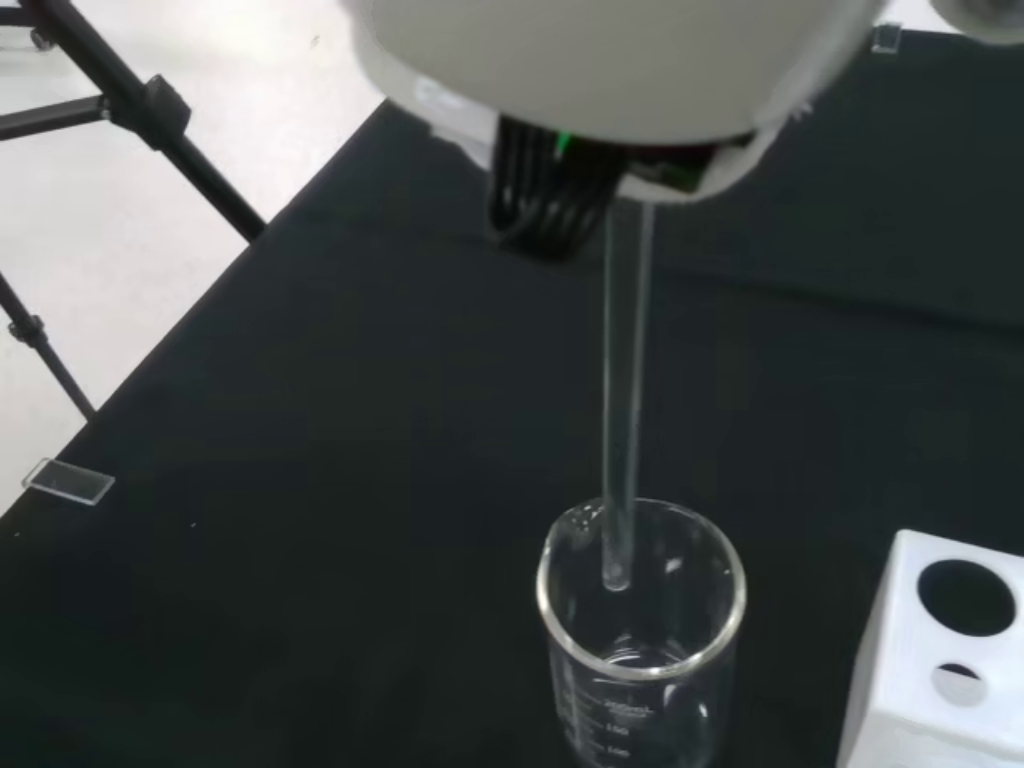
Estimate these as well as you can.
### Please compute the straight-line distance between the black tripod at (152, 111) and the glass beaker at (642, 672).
49.3 centimetres

